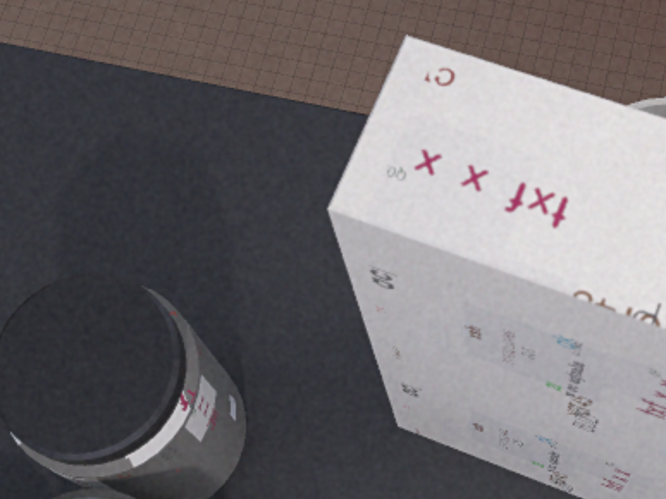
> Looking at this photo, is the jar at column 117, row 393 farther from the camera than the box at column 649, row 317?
Yes
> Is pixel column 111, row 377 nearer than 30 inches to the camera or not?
Yes
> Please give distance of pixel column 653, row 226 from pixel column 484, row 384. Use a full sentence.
The Euclidean distance from pixel column 653, row 226 to pixel column 484, row 384 measures 5.3 inches.
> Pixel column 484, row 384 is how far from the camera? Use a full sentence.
Seen from the camera, pixel column 484, row 384 lies at a depth of 17.2 inches.
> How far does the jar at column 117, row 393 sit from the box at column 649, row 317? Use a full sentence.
distance from the box at column 649, row 317 to the jar at column 117, row 393 is roughly 9.1 inches
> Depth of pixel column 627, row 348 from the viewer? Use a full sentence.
The depth of pixel column 627, row 348 is 13.1 inches.
